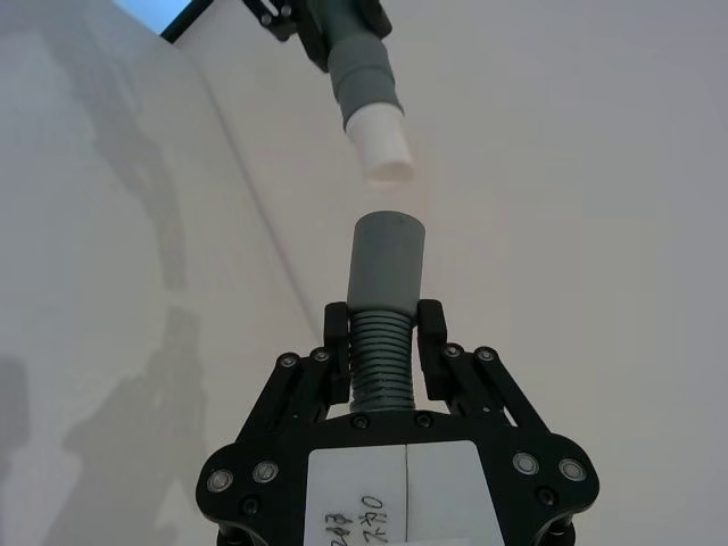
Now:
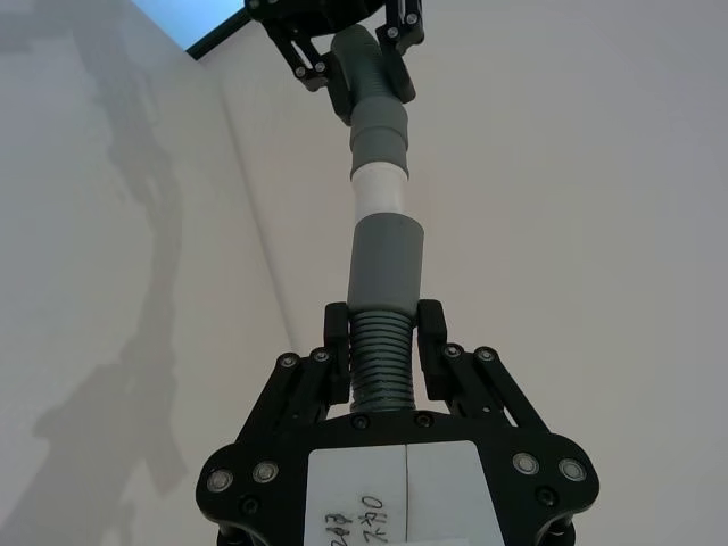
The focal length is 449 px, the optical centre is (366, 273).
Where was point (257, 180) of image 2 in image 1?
[253, 160]
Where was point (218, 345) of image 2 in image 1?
[236, 331]
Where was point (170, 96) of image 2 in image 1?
[150, 84]
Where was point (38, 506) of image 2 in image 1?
[78, 513]
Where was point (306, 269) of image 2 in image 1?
[315, 244]
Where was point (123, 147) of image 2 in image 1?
[109, 143]
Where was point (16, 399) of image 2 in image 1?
[39, 411]
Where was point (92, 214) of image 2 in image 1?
[88, 215]
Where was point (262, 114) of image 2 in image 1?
[248, 91]
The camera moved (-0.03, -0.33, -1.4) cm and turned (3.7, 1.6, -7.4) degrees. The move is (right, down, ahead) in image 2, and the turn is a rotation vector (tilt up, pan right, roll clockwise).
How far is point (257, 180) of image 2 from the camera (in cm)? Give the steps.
Same point in image 1: (253, 160)
Lens distortion: small
Without the rotation = (253, 160) rotated by (-3.7, -1.6, 7.4) degrees = (255, 175)
Shift in y = 175 - 180 = -5 px, too small to triangulate
Depth by eye ≈ 68.5 cm
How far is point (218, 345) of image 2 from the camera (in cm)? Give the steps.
Same point in image 1: (236, 331)
Lens distortion: small
Without the rotation = (236, 331) rotated by (-3.7, -1.6, 7.4) degrees = (213, 343)
Shift in x = 213 - 218 = -5 px, too small to triangulate
Depth by eye ≈ 41.7 cm
